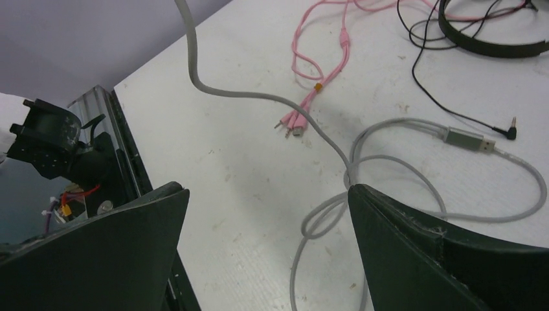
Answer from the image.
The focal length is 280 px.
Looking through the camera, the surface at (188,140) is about 474 millimetres away.
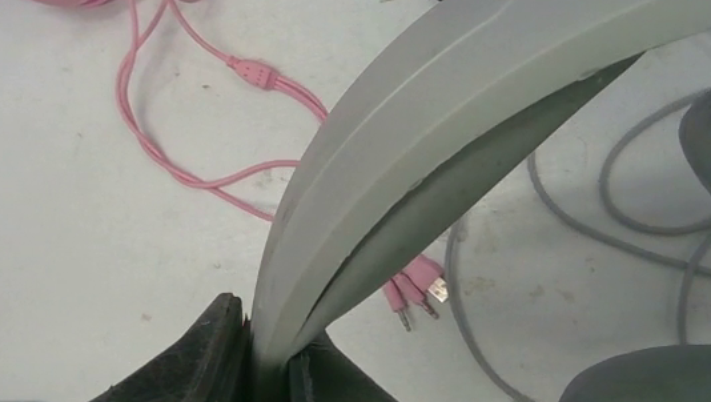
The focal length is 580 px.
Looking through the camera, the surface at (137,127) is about 426 millimetres away.
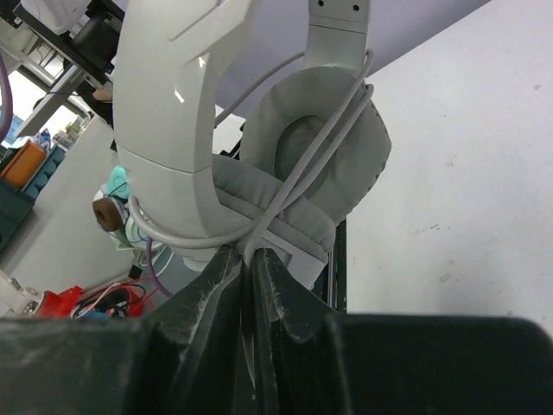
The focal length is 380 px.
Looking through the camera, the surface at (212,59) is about 113 millimetres away.
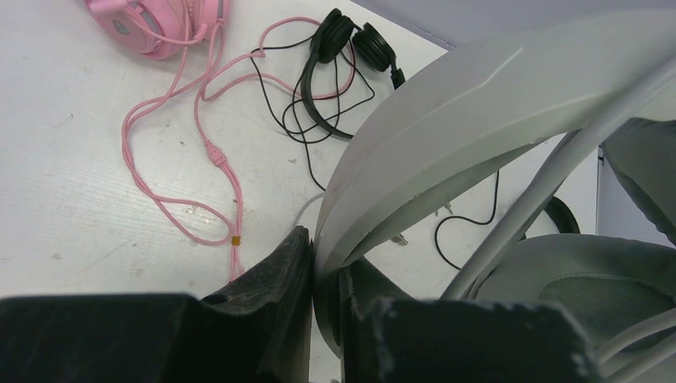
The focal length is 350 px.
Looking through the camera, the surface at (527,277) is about 167 millimetres away.
